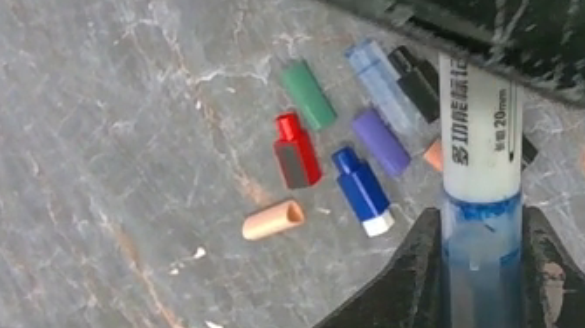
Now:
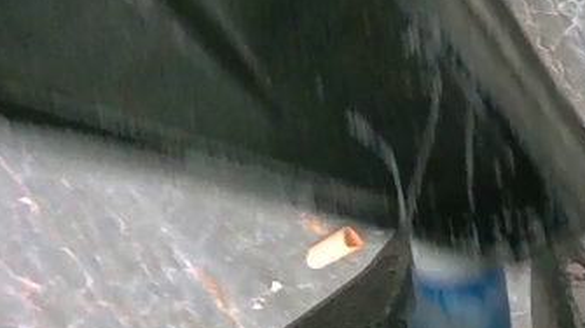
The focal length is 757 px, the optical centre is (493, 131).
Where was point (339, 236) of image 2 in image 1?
[281, 209]
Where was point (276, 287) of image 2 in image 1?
[200, 253]
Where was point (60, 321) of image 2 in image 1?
out of view
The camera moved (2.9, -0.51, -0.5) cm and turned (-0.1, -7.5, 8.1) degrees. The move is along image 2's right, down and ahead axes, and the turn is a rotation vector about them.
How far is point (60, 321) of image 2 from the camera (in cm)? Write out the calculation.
Same point in image 1: out of view, so can't triangulate
Estimated depth ~ 51.5 cm
